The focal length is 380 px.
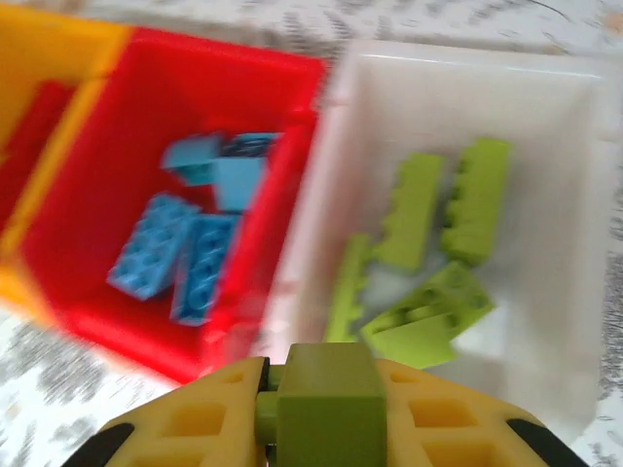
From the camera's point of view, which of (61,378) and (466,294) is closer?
(466,294)

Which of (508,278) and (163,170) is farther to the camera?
(163,170)

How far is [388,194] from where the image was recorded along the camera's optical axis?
23.9 cm

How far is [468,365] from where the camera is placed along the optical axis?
8.08 inches

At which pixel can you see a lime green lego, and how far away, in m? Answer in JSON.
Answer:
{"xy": [327, 401], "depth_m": 0.059}

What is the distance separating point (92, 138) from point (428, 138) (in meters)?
0.19

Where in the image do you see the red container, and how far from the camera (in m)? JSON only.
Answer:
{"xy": [107, 321], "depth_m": 0.206}

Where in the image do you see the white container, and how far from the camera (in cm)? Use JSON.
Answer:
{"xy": [458, 63], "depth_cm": 16.9}

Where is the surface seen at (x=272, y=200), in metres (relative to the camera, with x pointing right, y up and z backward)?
(-0.019, 0.014, -0.169)

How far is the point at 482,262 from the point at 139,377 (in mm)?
218

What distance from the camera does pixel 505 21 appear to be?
25.7 centimetres

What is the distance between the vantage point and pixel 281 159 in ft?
0.57

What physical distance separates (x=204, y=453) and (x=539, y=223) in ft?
0.60

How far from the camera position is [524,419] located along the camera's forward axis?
61mm

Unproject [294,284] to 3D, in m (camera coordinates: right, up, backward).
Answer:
(-0.008, -0.021, -0.158)

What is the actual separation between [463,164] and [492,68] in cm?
5.4

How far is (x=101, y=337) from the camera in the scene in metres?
0.21

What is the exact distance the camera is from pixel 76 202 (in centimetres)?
20.2

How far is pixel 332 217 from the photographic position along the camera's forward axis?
0.18 metres
